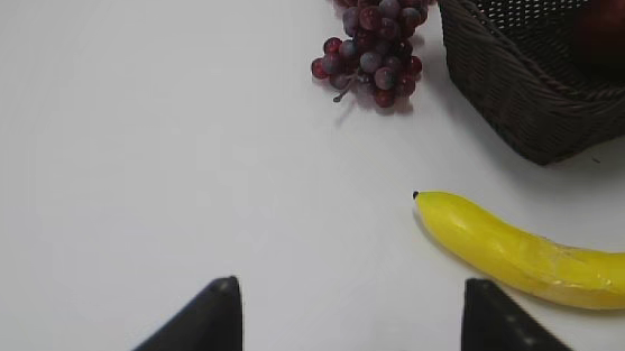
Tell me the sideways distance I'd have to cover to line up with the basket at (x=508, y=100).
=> 4.7 inches to the right.
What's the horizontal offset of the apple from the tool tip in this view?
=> 8.8 inches to the right.
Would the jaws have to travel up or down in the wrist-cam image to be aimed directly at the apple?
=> Up.
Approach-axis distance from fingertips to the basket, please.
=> Roughly 11.7 inches.
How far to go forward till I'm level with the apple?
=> Roughly 14.4 inches.
